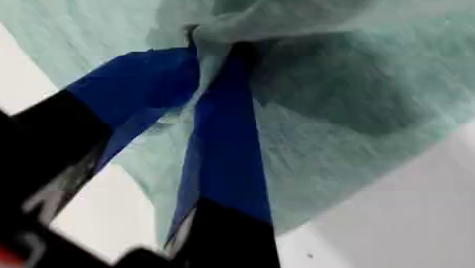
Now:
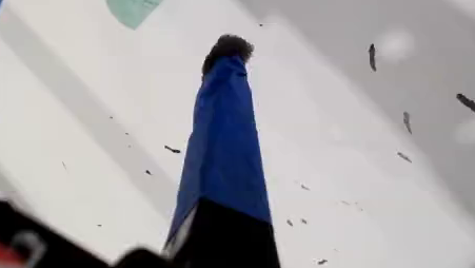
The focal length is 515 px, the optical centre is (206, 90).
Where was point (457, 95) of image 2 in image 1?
out of view
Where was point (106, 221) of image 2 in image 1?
out of view
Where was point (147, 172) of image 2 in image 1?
out of view
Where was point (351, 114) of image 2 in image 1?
out of view
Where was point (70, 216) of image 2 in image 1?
out of view
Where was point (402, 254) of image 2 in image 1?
out of view
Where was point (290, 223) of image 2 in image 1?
out of view
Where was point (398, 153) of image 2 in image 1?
out of view
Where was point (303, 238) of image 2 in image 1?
out of view
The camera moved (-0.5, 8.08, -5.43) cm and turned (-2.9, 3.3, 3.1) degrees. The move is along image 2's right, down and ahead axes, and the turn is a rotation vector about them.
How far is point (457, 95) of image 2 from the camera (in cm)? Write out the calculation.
Match in image 1: out of view, so can't triangulate
Depth ≈ 18.6 cm
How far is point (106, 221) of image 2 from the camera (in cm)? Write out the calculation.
Match in image 1: out of view, so can't triangulate
Depth ≈ 36.3 cm
